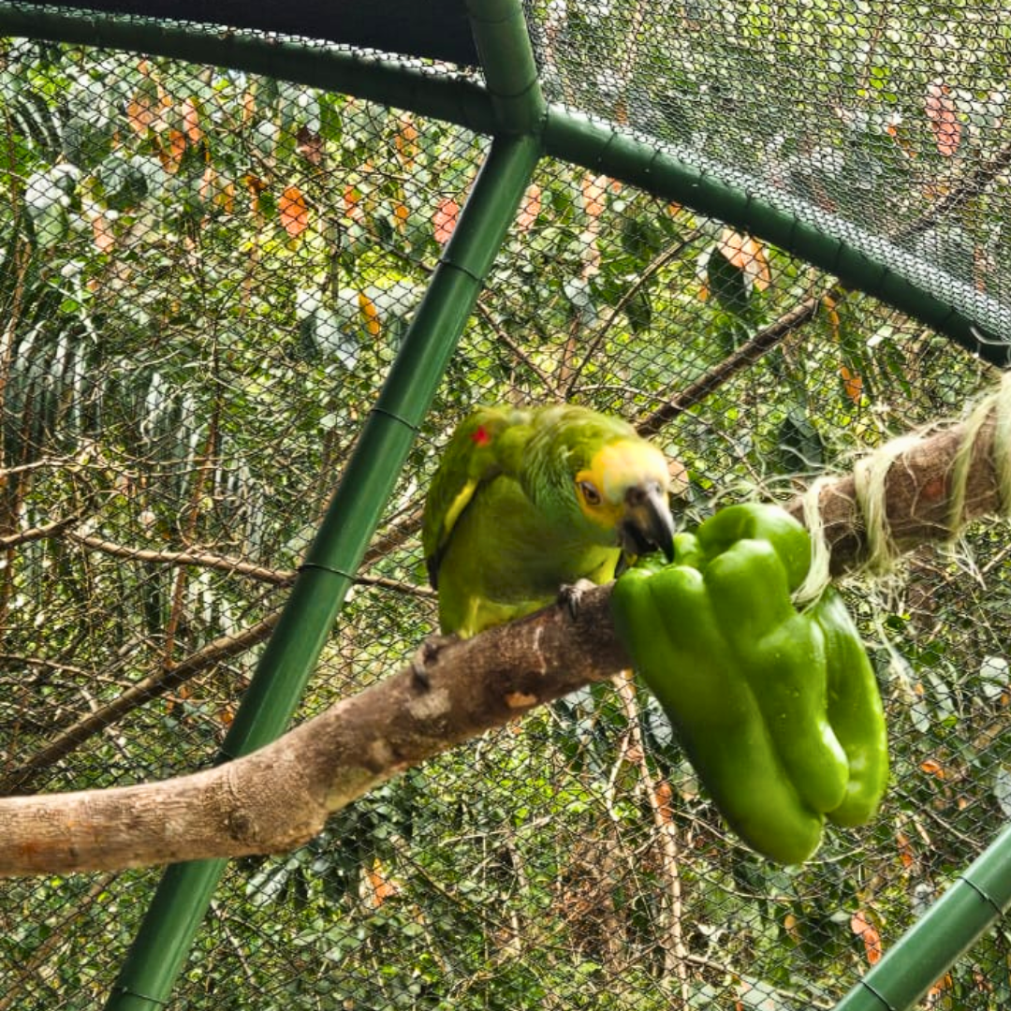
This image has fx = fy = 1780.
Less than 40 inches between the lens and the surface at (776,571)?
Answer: Yes.
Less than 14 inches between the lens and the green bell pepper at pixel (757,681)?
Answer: No.
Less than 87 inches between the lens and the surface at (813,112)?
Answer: Yes.
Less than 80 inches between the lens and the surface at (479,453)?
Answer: Yes.
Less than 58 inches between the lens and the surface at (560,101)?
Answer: Yes.
